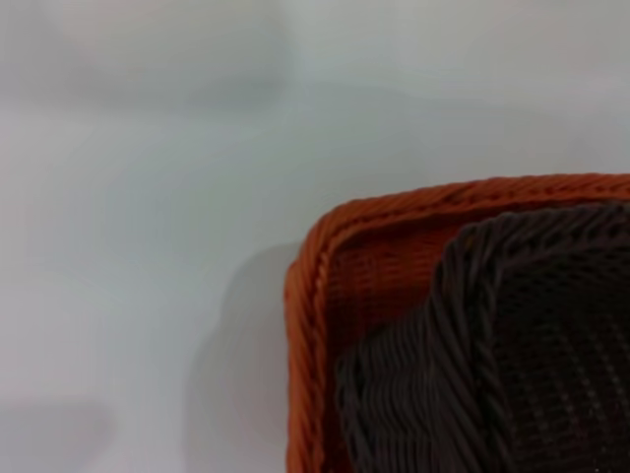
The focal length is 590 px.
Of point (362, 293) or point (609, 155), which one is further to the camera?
point (609, 155)

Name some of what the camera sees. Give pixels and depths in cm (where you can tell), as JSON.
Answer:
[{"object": "orange basket", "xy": [315, 286], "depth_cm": 26.2}, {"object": "brown basket", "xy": [512, 334]}]

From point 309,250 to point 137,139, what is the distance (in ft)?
0.386

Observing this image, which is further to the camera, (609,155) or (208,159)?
(609,155)

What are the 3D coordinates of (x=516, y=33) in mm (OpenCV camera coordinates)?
(132, -139, 407)

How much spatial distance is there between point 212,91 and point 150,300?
0.118 m

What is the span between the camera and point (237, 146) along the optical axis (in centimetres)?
33.4

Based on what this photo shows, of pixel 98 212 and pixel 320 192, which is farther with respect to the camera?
pixel 320 192

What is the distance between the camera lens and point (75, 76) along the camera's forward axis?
0.976ft

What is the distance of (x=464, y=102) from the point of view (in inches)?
15.52

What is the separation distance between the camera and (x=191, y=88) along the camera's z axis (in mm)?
321

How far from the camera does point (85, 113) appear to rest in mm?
300

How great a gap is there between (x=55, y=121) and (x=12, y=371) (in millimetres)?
124

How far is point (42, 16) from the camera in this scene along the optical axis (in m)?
0.290

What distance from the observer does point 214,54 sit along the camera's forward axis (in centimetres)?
32.5

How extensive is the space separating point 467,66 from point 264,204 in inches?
6.54

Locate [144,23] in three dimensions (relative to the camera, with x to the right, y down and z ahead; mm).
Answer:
(-91, -110, 309)

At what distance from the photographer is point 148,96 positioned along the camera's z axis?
312mm
